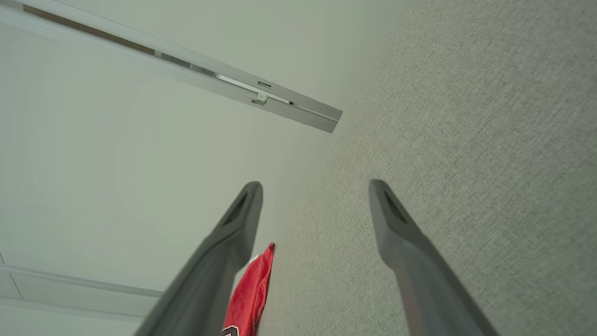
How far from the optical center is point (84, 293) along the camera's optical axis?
3.721 ft

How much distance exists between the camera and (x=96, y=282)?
44.00 inches

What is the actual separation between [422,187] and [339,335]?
168mm

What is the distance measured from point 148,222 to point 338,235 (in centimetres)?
88.5

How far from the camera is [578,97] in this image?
0.127 m

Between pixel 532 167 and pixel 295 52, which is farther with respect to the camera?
pixel 295 52

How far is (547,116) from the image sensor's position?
5.47 inches

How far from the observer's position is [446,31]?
235mm

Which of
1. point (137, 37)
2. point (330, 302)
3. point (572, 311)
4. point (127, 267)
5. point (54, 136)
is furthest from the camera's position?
point (127, 267)

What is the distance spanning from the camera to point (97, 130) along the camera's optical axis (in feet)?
2.511

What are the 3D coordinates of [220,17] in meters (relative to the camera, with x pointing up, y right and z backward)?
(0.353, -0.184, -0.623)

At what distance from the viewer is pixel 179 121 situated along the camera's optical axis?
76.2cm

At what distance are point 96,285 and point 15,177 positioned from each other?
55.2 cm

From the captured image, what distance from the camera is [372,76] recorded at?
0.369 meters

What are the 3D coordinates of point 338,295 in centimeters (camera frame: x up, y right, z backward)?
(-13.4, 4.2, -27.8)

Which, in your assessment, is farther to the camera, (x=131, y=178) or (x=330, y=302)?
(x=131, y=178)

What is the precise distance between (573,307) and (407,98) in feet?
0.660

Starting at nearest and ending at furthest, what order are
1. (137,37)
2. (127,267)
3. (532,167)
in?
(532,167) < (137,37) < (127,267)

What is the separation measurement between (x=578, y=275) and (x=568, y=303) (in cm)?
1.4

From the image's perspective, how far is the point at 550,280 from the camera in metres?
0.121

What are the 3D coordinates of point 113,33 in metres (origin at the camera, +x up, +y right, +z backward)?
(0.321, -0.443, -0.633)

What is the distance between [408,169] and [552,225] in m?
0.112
